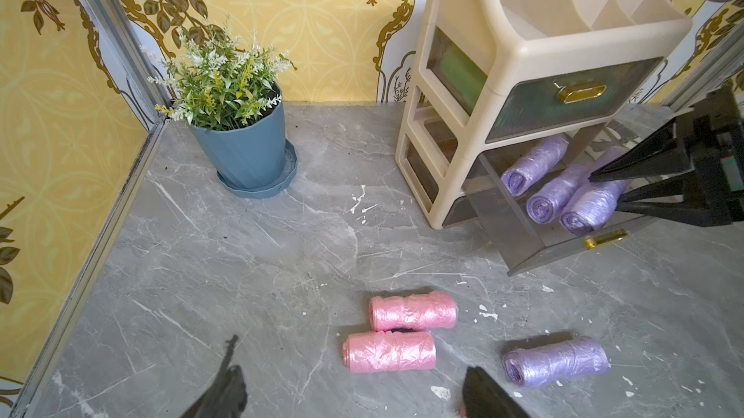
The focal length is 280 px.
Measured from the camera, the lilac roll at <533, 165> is 331 millimeters away.
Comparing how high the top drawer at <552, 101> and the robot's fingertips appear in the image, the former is higher.
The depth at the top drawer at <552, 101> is 280 millimeters.
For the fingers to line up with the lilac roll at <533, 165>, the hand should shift 220 millimeters to the right.
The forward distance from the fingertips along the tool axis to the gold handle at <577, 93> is 233 millimeters.
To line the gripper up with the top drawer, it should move 205 millimeters to the right and 66 millimeters up.
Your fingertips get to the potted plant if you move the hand 151 millimeters to the left, 87 millimeters up and 296 millimeters forward.
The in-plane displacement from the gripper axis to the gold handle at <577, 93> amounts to 222 millimeters to the right and 74 millimeters up.
